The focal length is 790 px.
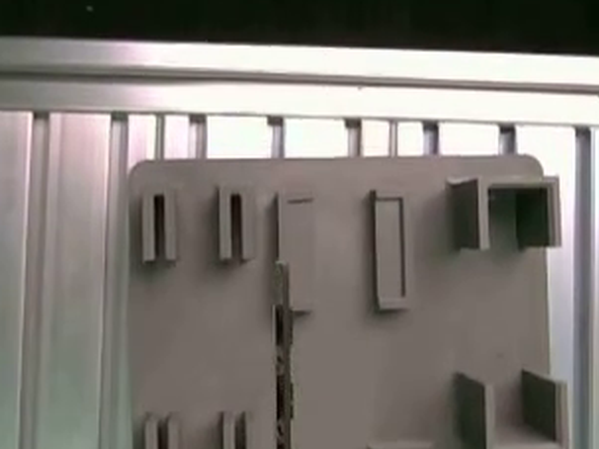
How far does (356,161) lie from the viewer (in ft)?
1.29

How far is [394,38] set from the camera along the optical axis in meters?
1.20

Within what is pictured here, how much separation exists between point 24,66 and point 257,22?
83.2 cm

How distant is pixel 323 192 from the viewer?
0.39 m

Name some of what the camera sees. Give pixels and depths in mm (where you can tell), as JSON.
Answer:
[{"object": "memory stick", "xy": [283, 382]}, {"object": "grey plastic holder tray", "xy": [416, 351], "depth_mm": 393}]

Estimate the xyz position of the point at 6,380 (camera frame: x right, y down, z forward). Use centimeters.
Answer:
(-14.5, 7.7, 37.9)

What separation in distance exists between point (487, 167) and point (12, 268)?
0.24m

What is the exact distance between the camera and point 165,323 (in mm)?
382

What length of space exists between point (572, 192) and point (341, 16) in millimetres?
841

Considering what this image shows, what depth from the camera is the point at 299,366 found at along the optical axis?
1.272 feet

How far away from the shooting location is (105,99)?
1.269ft

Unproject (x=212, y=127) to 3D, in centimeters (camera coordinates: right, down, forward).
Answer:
(-4.4, -4.9, 39.2)

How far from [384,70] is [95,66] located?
0.15 meters

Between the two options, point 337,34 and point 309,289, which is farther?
point 337,34

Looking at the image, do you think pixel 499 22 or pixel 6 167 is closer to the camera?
pixel 6 167

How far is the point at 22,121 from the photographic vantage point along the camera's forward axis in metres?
0.38

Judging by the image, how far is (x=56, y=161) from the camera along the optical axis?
1.258ft
